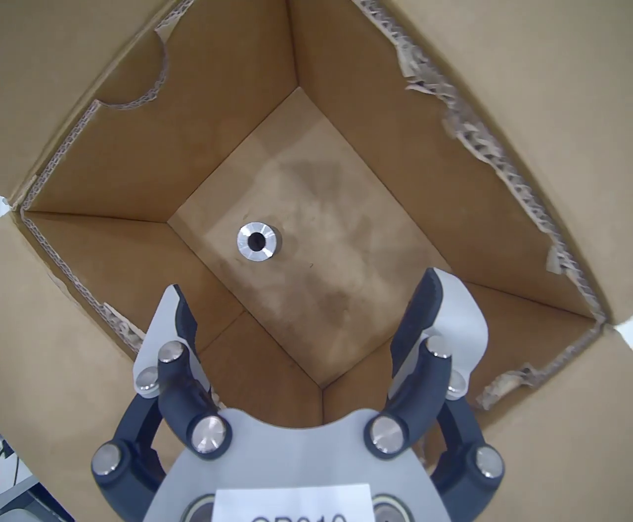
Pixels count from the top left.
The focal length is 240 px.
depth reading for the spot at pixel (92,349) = 5.7 inches.
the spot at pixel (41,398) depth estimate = 5.7 inches.
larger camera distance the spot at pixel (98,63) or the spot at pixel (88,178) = The spot at pixel (88,178).
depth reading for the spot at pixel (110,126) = 5.7 inches.
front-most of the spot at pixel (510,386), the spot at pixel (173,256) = The spot at pixel (510,386).
